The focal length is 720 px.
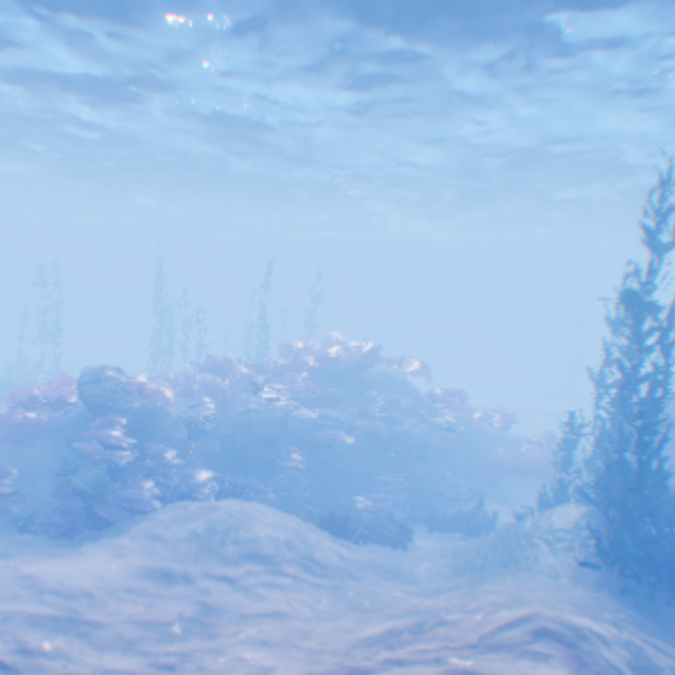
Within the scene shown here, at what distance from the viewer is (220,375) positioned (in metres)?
25.5

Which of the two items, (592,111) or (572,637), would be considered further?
(592,111)

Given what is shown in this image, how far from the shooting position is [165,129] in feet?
100

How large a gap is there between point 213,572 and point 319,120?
19.8m

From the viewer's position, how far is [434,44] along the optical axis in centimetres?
1987

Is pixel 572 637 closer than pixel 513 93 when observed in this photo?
Yes

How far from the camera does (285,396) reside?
75.0ft

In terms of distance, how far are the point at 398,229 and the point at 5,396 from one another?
41.3 m

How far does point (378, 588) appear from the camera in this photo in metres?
13.5

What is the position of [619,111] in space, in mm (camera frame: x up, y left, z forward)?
(7006, -8530, 25879)

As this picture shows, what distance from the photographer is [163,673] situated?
867 cm

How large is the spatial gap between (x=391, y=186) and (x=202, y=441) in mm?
25794

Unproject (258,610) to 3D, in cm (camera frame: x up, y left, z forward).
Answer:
(-453, 137, 1151)

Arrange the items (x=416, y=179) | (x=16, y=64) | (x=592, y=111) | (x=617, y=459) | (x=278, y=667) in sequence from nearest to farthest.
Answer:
(x=278, y=667)
(x=617, y=459)
(x=16, y=64)
(x=592, y=111)
(x=416, y=179)

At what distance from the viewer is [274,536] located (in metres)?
14.6

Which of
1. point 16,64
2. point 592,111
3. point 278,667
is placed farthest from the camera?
point 592,111

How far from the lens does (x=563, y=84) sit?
23.1 m

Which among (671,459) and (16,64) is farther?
(671,459)

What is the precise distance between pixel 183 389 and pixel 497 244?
5567cm

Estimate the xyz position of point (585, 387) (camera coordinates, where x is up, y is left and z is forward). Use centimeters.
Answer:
(-508, -2185, 7228)

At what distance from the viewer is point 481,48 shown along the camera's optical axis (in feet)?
66.2

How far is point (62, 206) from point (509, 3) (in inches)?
2120

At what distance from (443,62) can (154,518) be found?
14.6 meters
